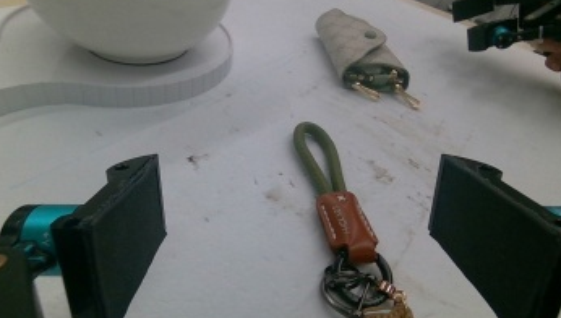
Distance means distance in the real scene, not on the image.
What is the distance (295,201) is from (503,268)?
119mm

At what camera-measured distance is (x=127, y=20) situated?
0.20m

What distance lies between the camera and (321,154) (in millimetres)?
225

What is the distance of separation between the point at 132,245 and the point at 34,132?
0.502 ft

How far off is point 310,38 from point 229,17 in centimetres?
8.7

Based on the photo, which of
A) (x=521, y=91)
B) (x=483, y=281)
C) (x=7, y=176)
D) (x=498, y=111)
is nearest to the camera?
(x=483, y=281)

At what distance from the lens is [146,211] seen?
0.09 meters

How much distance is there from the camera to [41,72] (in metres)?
0.21

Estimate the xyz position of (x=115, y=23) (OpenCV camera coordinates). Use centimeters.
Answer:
(-9.4, -7.7, 19.8)

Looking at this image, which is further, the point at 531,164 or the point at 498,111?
the point at 498,111

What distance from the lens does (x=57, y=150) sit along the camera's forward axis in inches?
7.21

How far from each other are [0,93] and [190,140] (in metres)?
0.11

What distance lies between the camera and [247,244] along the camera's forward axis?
0.536 ft

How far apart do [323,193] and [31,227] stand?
0.14 meters

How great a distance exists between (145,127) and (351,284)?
5.81 inches

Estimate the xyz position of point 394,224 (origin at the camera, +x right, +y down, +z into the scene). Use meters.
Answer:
(0.062, 0.036, 0.193)

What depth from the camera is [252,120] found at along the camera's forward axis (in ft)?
0.78

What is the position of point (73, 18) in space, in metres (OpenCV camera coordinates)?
(-0.117, -0.079, 0.195)

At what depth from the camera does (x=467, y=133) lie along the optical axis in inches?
11.18

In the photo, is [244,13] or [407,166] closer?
[407,166]

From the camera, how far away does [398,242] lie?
0.601ft

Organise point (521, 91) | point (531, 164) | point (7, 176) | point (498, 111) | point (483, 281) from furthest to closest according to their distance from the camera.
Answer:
point (521, 91), point (498, 111), point (531, 164), point (7, 176), point (483, 281)

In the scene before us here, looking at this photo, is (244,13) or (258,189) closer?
(258,189)
